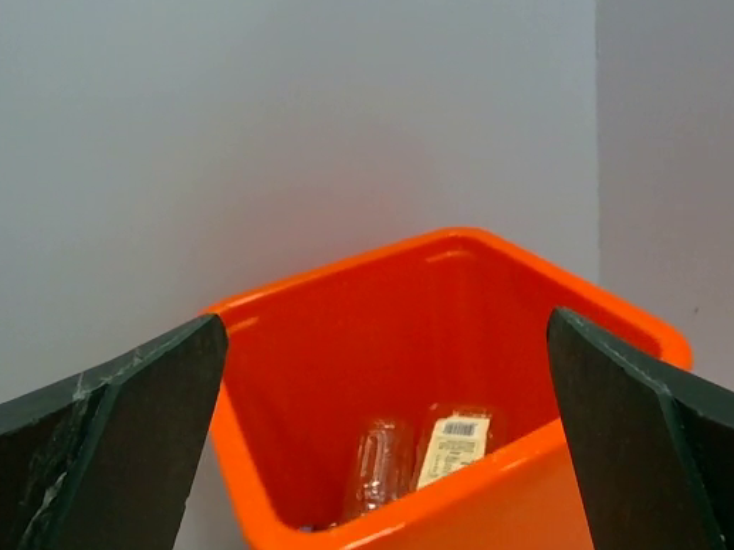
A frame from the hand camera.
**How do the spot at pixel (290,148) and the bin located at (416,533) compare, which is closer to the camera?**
The bin located at (416,533).

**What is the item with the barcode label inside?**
It is inside the orange bin.

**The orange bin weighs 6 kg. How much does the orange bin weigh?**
The orange bin weighs 6 kg.

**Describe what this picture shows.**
A gripper's two dark fingers are in front of an orange container with a couple of clear items inside, against a pale grey wall.

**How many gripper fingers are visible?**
Two gripper fingers are visible.

